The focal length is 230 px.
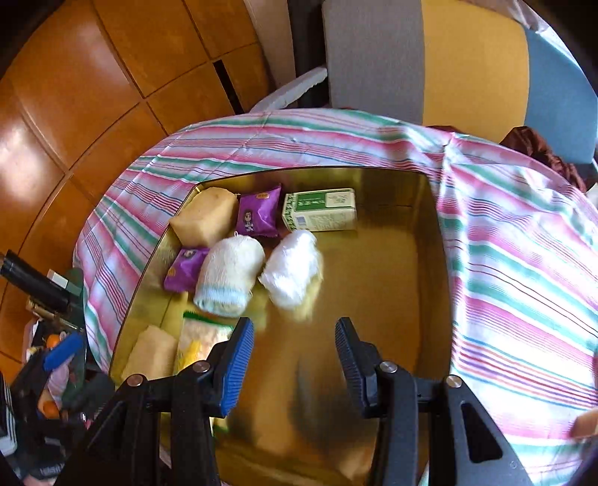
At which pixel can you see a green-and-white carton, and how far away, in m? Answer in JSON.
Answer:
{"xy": [319, 209], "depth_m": 0.212}

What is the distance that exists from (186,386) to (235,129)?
19.88 inches

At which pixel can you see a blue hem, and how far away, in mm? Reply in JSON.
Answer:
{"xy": [230, 277], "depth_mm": 189}

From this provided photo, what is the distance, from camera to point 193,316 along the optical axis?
202 millimetres

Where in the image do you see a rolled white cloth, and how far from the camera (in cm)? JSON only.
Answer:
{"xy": [293, 267], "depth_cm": 18.6}

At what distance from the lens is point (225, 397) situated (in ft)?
0.218

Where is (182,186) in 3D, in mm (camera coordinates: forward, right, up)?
(371, -206, 137)

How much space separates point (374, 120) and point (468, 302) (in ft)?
1.020

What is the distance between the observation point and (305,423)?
0.149 meters

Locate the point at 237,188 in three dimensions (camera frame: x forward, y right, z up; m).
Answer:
(0.259, -0.068, 0.086)

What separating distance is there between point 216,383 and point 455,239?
221 mm

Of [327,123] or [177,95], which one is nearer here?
[327,123]

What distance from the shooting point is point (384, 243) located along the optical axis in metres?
0.211

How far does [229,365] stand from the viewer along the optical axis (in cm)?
7.9

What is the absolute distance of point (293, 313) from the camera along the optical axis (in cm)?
20.1

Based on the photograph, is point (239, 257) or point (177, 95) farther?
point (177, 95)

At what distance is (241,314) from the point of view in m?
0.212

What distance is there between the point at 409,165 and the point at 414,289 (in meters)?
0.162

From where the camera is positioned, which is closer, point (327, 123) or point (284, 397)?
point (284, 397)

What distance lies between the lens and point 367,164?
10.67 inches
